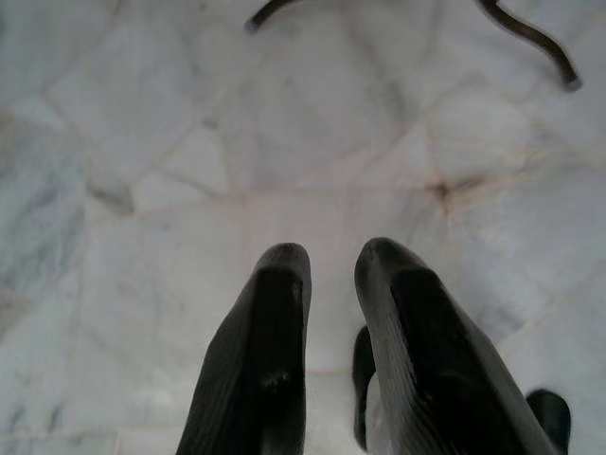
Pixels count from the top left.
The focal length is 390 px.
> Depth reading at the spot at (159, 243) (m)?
0.711 m
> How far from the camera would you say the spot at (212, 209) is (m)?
0.718 m
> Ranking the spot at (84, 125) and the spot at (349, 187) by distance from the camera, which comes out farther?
the spot at (84, 125)
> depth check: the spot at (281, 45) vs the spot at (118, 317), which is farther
the spot at (281, 45)
